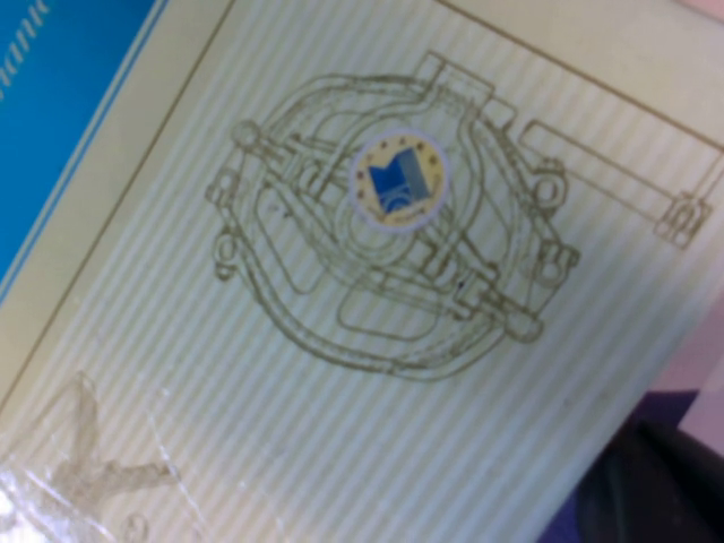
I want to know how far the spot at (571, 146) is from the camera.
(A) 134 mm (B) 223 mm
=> A
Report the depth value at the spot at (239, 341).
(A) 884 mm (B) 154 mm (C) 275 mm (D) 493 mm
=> B
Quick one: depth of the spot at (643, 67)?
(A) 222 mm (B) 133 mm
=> B
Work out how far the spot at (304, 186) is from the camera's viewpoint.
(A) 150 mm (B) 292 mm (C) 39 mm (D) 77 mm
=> A
